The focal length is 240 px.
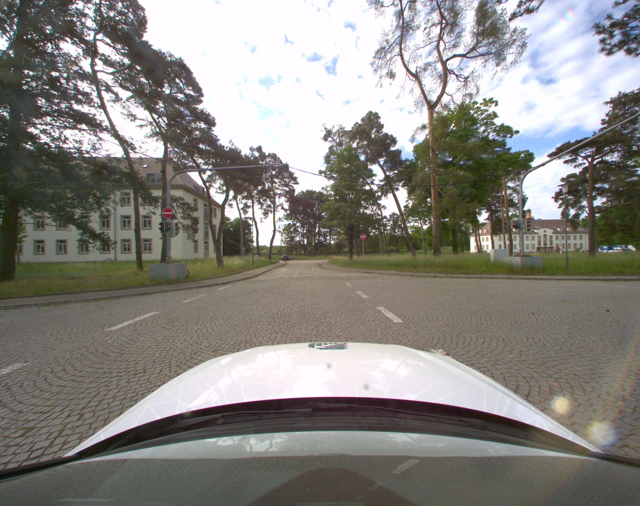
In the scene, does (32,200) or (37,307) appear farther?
(32,200)

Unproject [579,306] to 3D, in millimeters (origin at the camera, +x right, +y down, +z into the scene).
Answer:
(6841, 1454, 6423)

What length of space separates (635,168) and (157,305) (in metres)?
37.5

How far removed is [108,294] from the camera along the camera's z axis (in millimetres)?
9992

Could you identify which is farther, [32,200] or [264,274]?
[264,274]

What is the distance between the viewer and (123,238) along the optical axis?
3552 cm

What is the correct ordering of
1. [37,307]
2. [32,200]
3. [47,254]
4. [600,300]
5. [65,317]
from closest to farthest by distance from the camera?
[65,317]
[600,300]
[37,307]
[32,200]
[47,254]

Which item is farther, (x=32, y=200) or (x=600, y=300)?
(x=32, y=200)

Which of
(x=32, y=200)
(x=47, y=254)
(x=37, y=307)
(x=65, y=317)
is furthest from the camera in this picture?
(x=47, y=254)

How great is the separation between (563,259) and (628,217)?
14646 millimetres

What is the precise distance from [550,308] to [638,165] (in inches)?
1200

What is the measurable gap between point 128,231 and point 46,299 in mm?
32872

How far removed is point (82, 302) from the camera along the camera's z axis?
28.8 ft

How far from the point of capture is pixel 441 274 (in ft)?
52.5

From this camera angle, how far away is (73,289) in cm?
1056

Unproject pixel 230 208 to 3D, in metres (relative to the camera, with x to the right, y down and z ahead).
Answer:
(-18.90, -8.52, 47.86)

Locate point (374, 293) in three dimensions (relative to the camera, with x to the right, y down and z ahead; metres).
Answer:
(1.87, 1.54, 8.93)

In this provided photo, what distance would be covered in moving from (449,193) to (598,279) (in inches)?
366

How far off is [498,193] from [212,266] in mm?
58110

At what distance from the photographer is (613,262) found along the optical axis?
14.5 metres

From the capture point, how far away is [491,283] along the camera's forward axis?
37.2ft

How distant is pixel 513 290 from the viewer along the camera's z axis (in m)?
9.03

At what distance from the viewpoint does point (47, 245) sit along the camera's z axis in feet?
115
